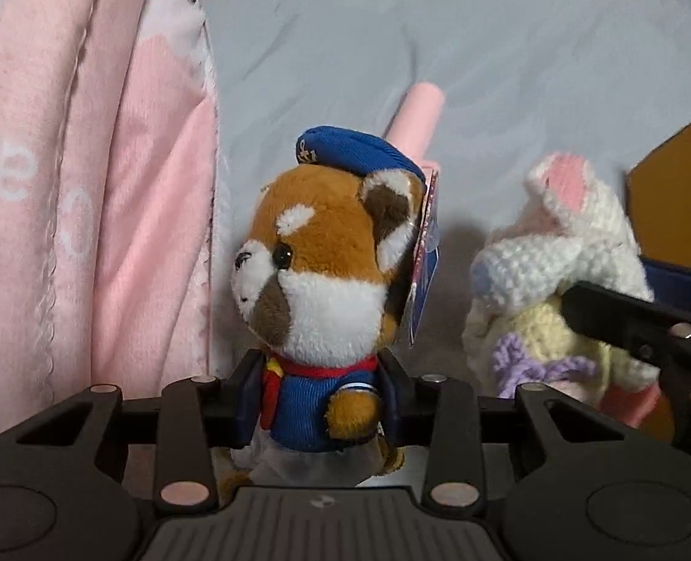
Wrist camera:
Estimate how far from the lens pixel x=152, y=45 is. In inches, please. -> ~7.4 in
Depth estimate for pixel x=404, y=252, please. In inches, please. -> ~4.7 in
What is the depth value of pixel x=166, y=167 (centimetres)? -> ~21.4 cm
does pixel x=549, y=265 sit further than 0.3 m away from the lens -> no
